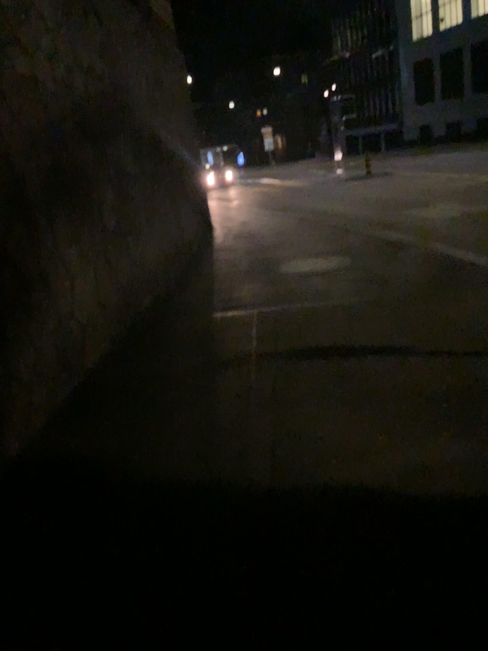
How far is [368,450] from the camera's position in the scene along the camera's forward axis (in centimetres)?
272

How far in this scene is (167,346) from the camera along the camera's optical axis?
179 inches

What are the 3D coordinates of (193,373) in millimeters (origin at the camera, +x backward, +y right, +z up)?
(-3945, -359, -401)

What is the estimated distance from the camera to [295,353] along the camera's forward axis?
13.7 ft

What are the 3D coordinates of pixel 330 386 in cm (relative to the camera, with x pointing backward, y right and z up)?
(-351, 56, -44)

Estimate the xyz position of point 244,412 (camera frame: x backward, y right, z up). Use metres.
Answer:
(-3.27, 0.01, -0.56)

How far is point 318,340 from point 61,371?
1.97m

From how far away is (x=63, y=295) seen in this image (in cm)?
409

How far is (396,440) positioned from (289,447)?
0.55m

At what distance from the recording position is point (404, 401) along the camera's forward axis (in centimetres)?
319

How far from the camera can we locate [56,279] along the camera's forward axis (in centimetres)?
396

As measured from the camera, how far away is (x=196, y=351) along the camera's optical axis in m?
4.38

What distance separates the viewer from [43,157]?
13.2ft

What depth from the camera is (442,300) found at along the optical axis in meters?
4.71
